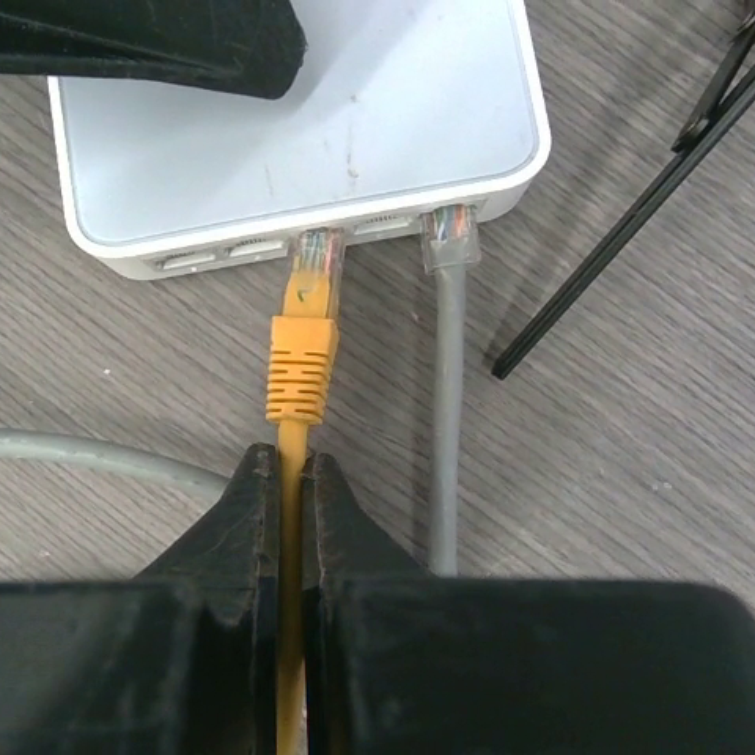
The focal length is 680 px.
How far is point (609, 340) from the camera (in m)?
0.165
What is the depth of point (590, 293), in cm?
16.5
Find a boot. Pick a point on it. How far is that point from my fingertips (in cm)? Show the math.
Where the fingertips would meet: pixel (294, 468), depth ~ 14.9 cm
Boot: pixel (302, 370), depth ~ 13.3 cm
Ahead = object depth - fingertip depth = 13.3 - 14.9 = -1.6 cm
Right of the fingertips ~ 0.2 cm
Down from the fingertips ~ -2.1 cm
Total distance = sqrt(ahead**2 + right**2 + down**2) = sqrt((-1.6)**2 + 0.2**2 + (-2.1)**2) = 2.6 cm
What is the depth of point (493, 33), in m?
0.138
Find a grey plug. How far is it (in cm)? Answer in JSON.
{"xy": [452, 236], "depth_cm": 14.7}
